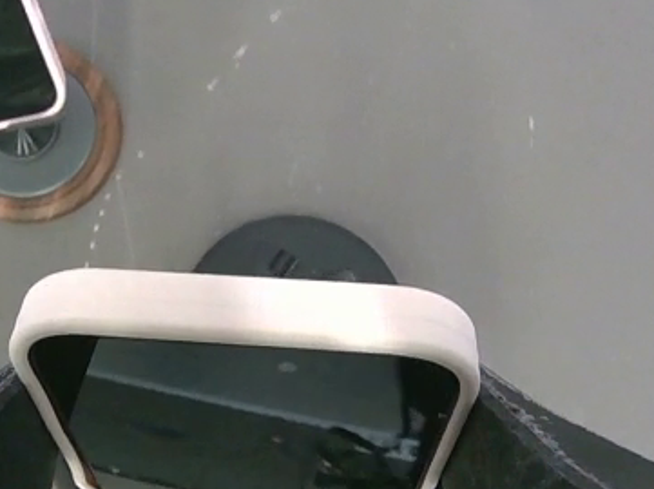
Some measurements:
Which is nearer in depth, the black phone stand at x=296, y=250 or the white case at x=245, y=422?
the white case
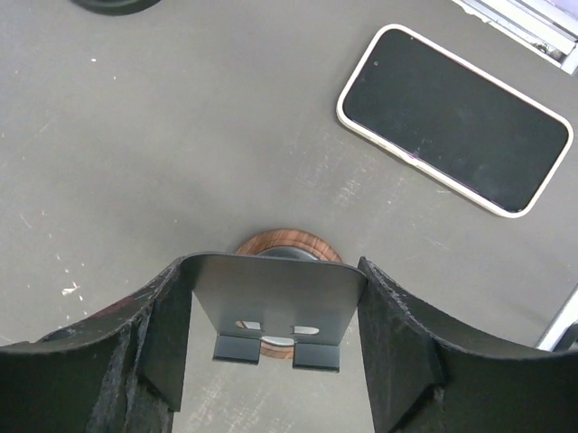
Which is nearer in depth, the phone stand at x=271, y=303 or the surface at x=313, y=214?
the phone stand at x=271, y=303
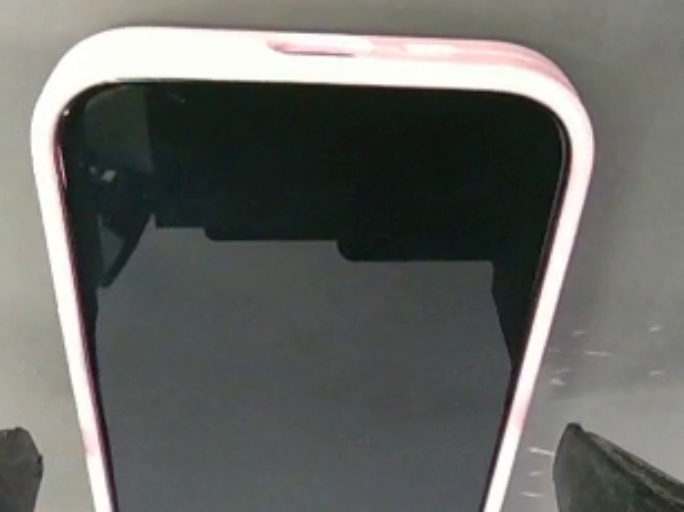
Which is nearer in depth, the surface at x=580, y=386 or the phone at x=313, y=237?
the phone at x=313, y=237
